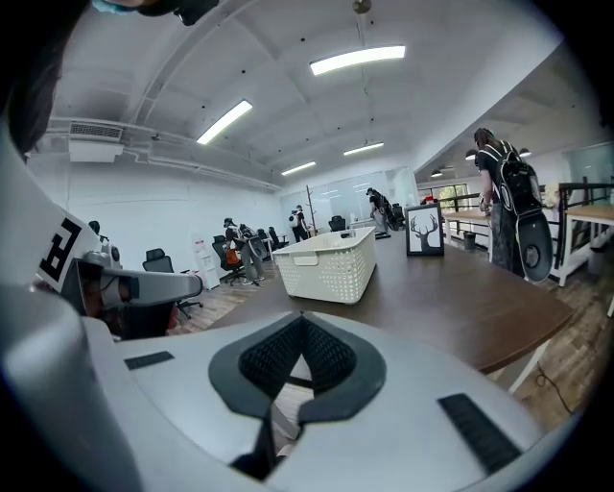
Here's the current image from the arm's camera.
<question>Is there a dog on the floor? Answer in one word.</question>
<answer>No</answer>
<question>So how far away from us is point (383, 255) in this picture in meters?</question>
<answer>0.62</answer>
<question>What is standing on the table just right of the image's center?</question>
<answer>A framed deer head picture</answer>
<question>Ranking point (348, 120) and the basket at (331, 270) by distance from the camera, which comes out farther?</question>
<answer>point (348, 120)</answer>
<question>camera distance: point (281, 262) less than point (351, 216)? (yes/no)</question>
<answer>Yes</answer>
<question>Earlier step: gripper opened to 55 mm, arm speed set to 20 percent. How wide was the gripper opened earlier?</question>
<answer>55 mm</answer>
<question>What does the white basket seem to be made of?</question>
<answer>It seems to be made of plastic.</answer>
<question>How far back from the lens is point (222, 184) in meters?</question>
<answer>3.78</answer>
